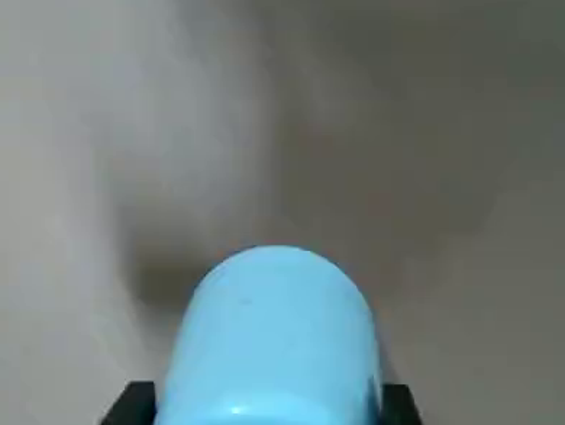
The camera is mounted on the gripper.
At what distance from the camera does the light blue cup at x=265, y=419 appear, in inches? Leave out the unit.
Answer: 4.5
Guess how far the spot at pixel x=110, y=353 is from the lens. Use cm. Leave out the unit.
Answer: 20.5
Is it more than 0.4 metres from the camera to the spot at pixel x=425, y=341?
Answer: Nope
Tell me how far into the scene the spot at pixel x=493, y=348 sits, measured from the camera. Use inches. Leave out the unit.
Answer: 7.8
